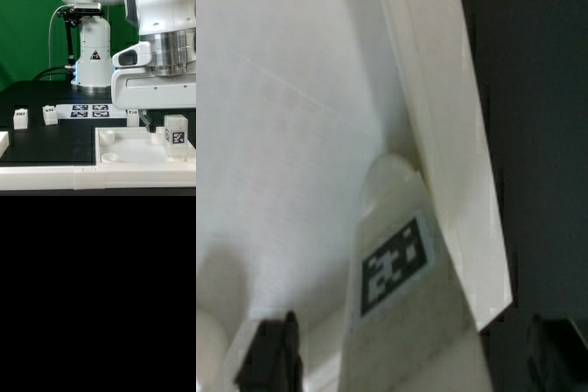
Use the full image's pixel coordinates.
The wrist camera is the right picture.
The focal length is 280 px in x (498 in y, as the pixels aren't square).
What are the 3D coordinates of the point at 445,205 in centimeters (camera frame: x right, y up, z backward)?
(2.3, -0.3, -12.7)

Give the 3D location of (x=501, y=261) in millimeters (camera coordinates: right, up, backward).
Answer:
(53, -19, -137)

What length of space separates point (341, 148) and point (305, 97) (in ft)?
0.07

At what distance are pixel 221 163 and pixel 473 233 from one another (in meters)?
0.12

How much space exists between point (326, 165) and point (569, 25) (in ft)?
0.45

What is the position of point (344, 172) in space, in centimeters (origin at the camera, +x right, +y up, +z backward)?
(-2.6, 0.6, -14.3)

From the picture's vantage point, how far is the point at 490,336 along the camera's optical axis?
17.8 centimetres

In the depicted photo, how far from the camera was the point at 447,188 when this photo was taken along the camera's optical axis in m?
0.13

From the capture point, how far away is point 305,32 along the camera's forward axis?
0.13 metres

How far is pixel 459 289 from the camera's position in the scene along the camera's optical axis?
65 millimetres

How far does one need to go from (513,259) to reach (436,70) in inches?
3.68

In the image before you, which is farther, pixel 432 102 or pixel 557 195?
pixel 557 195

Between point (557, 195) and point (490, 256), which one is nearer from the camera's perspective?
point (490, 256)

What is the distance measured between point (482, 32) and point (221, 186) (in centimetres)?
13.8

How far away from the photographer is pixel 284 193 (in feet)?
0.46

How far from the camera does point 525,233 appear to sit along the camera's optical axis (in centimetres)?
16.8

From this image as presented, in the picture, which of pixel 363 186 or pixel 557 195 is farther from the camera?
pixel 557 195

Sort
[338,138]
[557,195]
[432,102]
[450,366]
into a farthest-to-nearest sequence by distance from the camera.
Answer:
[557,195] > [338,138] > [432,102] > [450,366]

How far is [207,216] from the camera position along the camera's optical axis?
5.42 inches

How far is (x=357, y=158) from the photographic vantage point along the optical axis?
0.14m

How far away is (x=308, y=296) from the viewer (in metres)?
0.15

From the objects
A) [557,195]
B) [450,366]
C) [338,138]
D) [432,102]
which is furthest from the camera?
[557,195]

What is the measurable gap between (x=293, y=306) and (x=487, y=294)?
0.339ft
